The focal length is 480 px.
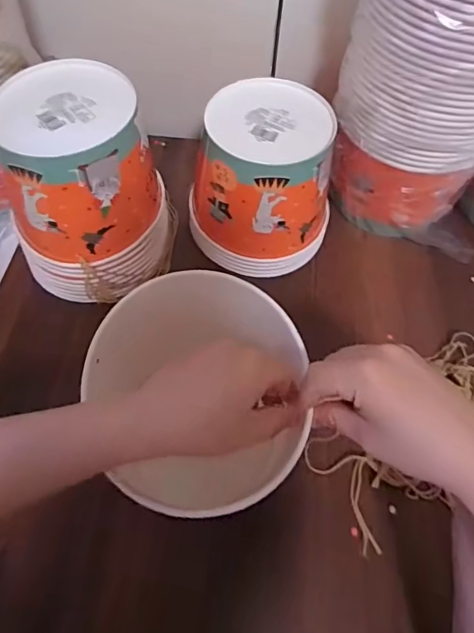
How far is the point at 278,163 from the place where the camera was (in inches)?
16.53

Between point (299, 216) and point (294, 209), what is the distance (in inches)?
0.57

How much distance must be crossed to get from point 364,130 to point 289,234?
128mm

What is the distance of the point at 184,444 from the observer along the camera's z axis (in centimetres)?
30.4

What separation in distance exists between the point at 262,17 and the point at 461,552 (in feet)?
1.926

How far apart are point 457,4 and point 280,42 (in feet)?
0.841

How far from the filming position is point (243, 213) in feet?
1.529

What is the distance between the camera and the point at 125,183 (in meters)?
0.400

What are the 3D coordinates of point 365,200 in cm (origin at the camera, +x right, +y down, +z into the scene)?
(14.5, -13.5, 53.1)

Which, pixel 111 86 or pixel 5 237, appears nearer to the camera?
pixel 111 86

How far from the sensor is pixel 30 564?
42.9 centimetres

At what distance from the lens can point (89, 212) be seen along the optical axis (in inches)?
15.87

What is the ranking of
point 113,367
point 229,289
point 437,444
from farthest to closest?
point 229,289
point 113,367
point 437,444

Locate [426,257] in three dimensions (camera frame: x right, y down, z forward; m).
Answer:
(0.218, -0.076, 0.569)

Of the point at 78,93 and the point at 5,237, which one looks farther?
the point at 5,237

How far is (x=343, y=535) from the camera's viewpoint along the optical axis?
458 mm

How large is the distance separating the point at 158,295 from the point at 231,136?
16.6 cm

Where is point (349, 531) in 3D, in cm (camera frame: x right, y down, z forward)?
(8.9, 16.0, 45.9)

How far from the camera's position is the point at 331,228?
0.577 metres

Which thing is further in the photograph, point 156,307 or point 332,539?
point 332,539

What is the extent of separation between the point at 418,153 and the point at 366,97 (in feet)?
0.232

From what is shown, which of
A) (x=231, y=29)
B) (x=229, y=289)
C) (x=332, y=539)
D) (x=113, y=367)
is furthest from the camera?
(x=231, y=29)

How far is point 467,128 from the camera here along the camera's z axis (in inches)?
15.86
